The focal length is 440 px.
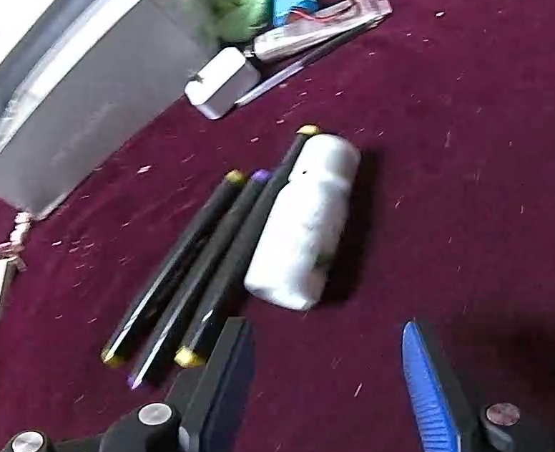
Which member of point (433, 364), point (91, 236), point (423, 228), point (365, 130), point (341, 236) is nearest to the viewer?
point (433, 364)

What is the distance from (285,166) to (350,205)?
0.044 metres

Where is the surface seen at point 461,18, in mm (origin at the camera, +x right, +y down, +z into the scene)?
(109, -126, 230)

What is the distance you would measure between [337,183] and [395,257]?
42 millimetres

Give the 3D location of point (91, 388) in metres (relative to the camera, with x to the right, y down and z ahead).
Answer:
(-0.133, 0.113, 0.277)

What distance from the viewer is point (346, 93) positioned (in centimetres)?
25.7

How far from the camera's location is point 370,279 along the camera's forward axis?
191mm

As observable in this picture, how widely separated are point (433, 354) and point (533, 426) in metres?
0.033

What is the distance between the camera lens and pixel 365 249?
20.0cm

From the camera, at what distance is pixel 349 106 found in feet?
0.824

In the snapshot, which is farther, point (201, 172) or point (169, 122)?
point (169, 122)

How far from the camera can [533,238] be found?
15.4 centimetres

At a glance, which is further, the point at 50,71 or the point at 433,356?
the point at 50,71

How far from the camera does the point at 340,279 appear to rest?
0.201m

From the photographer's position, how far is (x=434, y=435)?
0.081m

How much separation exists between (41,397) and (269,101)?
30.4 cm

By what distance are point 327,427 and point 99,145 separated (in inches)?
13.27

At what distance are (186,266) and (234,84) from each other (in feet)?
0.454

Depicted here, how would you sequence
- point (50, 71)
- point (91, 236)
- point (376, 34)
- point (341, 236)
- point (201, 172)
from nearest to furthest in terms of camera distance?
point (341, 236) → point (376, 34) → point (201, 172) → point (91, 236) → point (50, 71)

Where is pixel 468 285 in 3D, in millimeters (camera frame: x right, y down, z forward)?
(76, 24, 163)

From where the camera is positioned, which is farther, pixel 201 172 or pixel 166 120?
pixel 166 120

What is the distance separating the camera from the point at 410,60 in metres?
0.239

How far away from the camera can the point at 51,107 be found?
35.1cm
